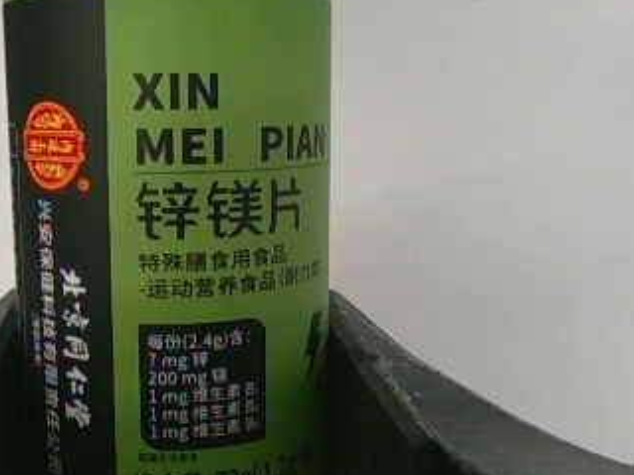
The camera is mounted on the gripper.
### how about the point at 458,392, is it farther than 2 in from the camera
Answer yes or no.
Yes

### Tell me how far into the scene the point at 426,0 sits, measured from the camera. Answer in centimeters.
About 48.0 cm

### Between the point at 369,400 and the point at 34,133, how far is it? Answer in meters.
About 0.057 m

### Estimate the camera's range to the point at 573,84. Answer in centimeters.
About 45.9 cm

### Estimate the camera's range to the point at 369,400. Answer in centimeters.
About 10.4 cm

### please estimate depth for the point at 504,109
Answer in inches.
About 17.7 in

